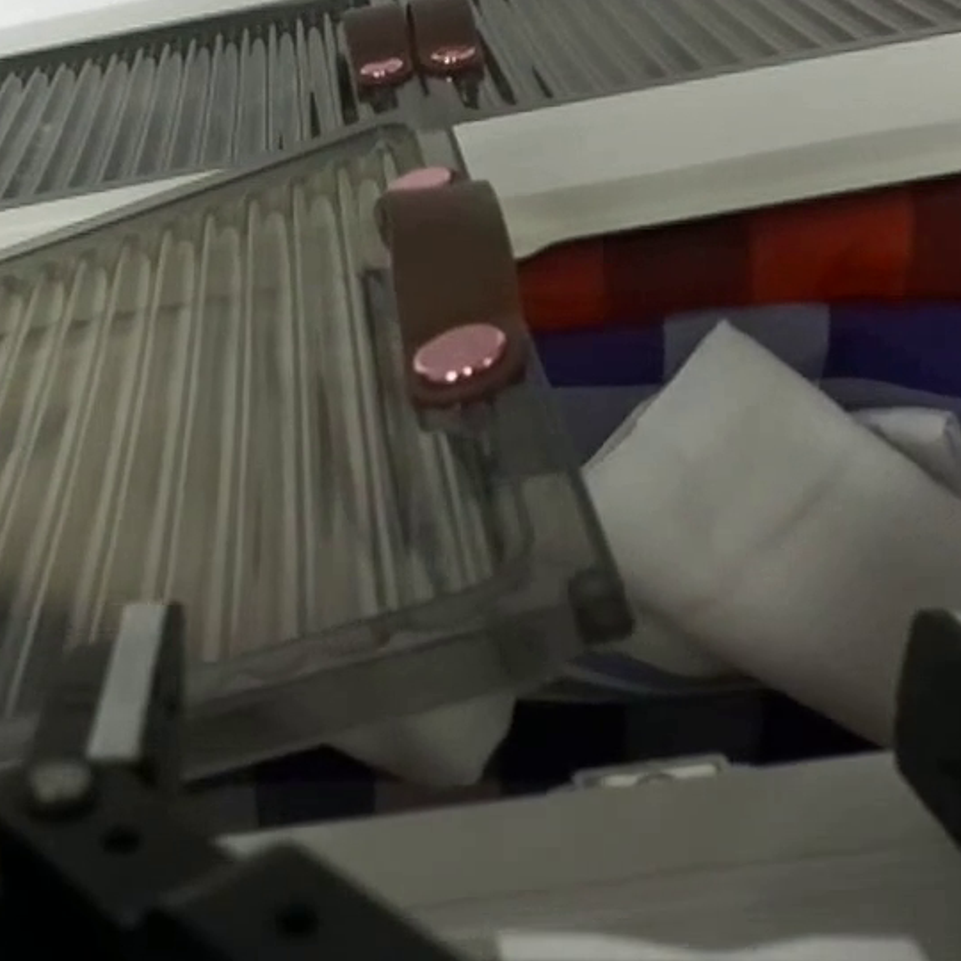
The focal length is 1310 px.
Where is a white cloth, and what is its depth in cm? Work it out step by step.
Location: (783, 534)
Endpoints: (781, 692), (936, 485)
Span in pixels = √((936 − 781)² + (692 − 485)²) = 259 px
Physical span ≈ 7.2 cm
Depth = focal length × physical span / span in pixels = 1310 × 7.2 / 259 = 36.4 cm
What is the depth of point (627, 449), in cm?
34.3
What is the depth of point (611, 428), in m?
0.376
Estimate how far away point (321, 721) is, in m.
0.170
